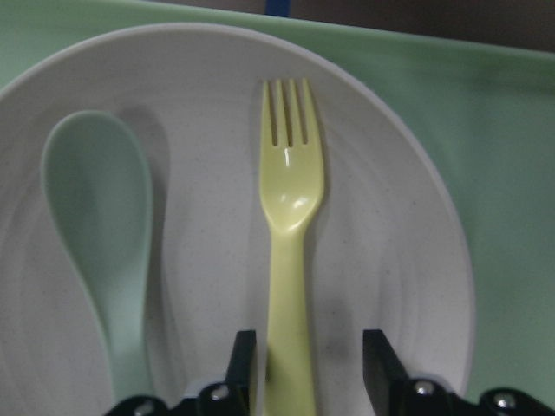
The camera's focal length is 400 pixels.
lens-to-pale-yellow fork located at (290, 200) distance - 16.1 centimeters
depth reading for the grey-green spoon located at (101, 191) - 16.3 centimeters
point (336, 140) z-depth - 16.1 centimeters
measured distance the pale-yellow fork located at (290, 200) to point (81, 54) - 9.2 centimeters
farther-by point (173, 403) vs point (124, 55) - 2.4 centimeters
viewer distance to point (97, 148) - 16.0 centimeters
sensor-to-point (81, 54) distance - 14.0 centimeters
